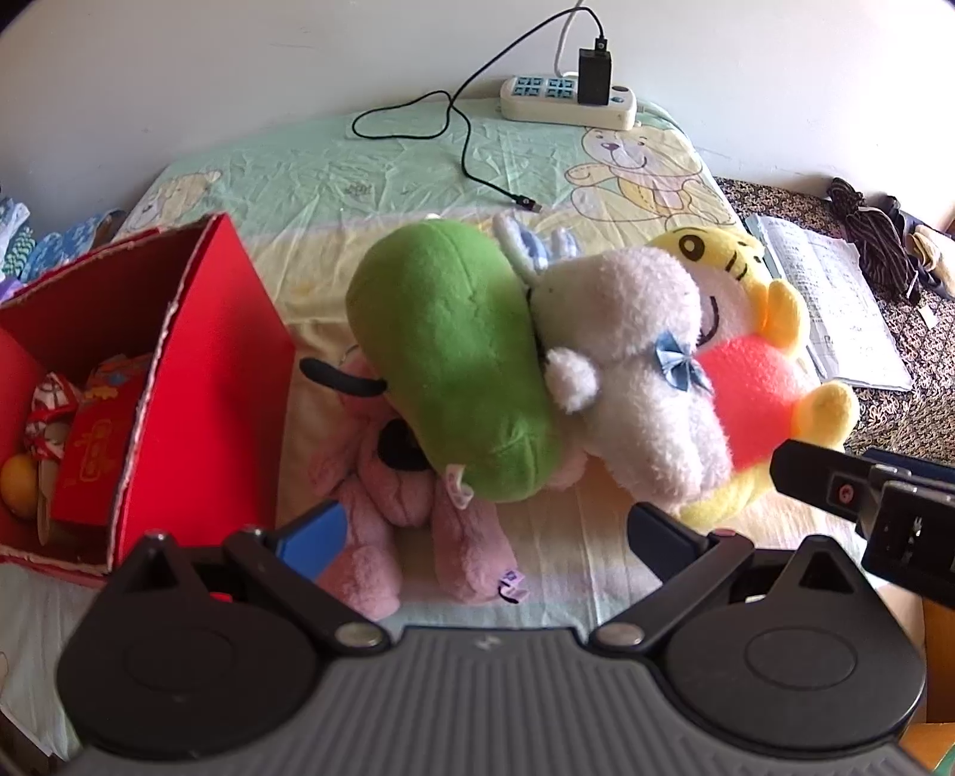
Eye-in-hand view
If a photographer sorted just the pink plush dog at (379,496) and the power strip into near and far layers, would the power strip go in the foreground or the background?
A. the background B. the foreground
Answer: A
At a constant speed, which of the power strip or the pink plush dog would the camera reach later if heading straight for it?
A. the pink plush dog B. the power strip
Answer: B
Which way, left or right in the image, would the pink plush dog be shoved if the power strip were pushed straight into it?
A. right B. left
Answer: B
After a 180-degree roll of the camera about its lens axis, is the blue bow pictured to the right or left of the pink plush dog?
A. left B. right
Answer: A
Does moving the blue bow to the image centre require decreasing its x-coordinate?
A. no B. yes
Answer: B
